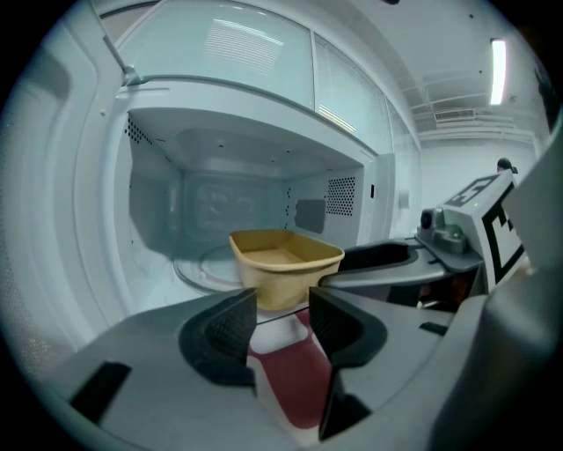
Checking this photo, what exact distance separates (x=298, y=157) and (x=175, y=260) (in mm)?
276

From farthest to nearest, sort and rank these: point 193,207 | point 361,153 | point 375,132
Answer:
point 375,132 > point 193,207 > point 361,153

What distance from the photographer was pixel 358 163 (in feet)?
0.556

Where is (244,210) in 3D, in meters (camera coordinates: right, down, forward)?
(-0.112, -0.041, 0.371)

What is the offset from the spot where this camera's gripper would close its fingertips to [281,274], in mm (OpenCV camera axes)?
(-10, -16, -12)

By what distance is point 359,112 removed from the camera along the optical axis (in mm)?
730

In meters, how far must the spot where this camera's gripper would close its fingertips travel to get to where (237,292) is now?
0.048

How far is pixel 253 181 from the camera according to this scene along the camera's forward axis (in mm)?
364

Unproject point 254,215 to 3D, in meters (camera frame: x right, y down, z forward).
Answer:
(-0.085, -0.030, 0.387)

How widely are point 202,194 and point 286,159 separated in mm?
228

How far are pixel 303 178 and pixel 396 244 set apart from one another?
249mm

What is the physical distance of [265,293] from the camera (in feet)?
0.333

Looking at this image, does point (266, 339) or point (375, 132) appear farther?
point (375, 132)

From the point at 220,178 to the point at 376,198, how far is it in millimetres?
354

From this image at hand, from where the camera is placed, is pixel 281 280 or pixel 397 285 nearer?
pixel 397 285

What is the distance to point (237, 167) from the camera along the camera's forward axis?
290 mm

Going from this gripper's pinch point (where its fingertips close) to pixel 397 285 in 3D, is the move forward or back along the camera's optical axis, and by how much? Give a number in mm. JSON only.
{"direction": "back", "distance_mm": 43}

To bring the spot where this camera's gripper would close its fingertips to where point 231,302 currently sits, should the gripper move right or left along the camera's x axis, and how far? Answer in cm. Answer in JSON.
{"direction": "left", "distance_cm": 3.7}

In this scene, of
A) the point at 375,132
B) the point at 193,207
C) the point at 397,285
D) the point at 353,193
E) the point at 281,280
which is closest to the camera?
the point at 397,285

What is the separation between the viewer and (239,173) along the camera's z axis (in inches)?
12.62

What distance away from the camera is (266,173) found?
338 mm

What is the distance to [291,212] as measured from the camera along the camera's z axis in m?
0.365

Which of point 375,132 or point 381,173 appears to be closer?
point 381,173

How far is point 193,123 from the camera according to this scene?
0.090 m

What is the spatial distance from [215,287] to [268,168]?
0.275 m

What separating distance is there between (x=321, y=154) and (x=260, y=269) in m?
0.156

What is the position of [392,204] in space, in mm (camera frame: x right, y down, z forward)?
(176, -33, 177)
